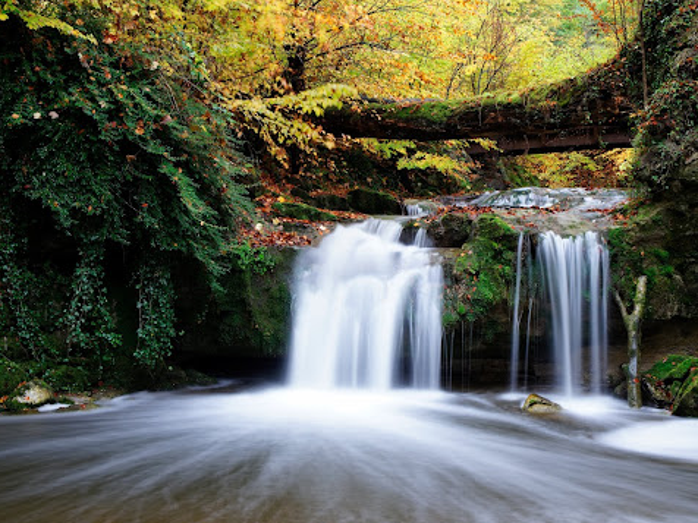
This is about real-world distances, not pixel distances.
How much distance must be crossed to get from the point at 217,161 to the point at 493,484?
5002 mm

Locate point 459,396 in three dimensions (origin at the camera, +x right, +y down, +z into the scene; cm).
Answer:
(152, 185, 732)

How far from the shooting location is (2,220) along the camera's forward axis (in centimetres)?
615

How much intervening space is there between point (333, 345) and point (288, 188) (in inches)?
209

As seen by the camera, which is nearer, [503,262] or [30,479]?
[30,479]

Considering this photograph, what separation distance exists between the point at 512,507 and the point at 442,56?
1082cm

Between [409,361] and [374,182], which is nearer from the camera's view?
[409,361]

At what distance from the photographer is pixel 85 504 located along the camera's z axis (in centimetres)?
311

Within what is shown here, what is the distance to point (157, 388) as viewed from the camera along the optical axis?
24.7 feet

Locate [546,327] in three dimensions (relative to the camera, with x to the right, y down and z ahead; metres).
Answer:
(2.76, 0.92, 7.41)

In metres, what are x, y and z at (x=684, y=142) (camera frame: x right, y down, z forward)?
(4.57, -1.62, 7.12)

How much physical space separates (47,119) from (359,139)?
7805mm

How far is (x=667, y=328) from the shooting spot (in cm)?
729

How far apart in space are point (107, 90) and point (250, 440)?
4.16 m

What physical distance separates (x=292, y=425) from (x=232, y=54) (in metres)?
5.76

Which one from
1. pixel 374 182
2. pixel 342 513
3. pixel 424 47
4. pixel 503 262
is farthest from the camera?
pixel 374 182

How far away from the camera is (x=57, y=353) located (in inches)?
260

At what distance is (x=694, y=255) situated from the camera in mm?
7182

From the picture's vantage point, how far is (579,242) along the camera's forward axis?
759cm

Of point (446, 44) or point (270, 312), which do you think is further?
point (446, 44)

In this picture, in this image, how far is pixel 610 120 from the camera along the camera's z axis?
30.8 feet

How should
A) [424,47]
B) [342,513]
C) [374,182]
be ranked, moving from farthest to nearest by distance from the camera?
[374,182]
[424,47]
[342,513]

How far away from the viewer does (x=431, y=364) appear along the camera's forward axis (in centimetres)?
760
